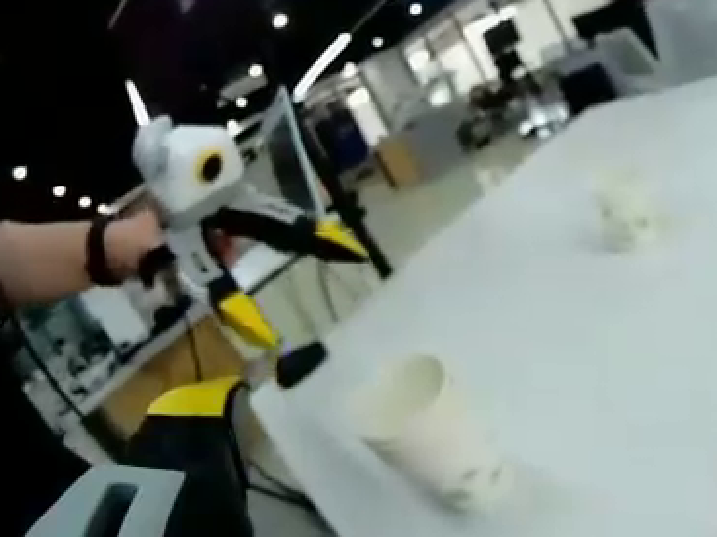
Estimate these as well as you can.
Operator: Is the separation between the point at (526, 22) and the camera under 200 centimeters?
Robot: No.
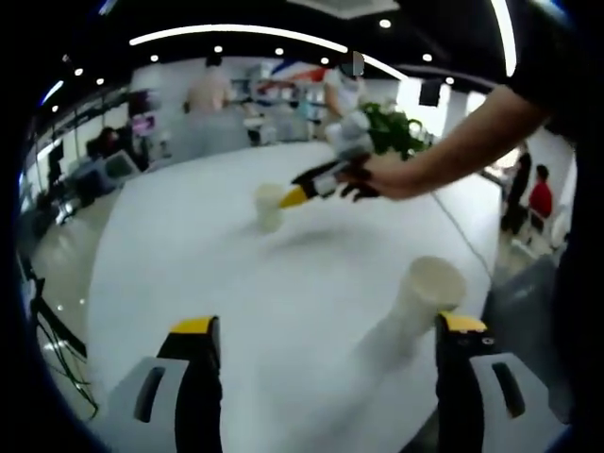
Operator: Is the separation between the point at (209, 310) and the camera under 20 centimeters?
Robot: No.
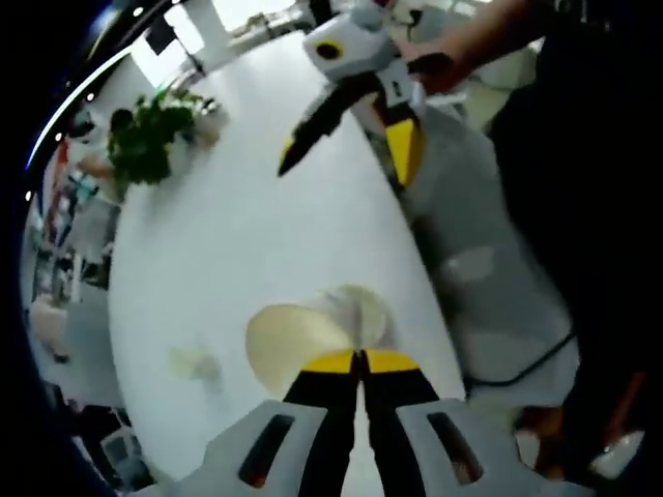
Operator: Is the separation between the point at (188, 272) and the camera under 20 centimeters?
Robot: No.
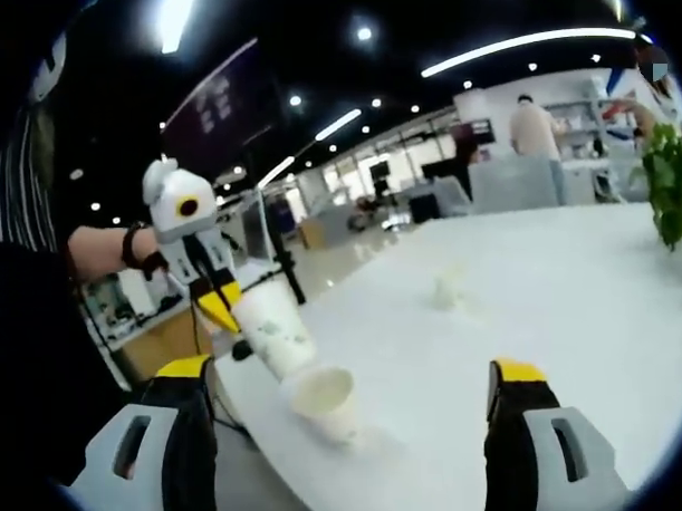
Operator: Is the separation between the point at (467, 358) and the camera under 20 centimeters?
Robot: No.
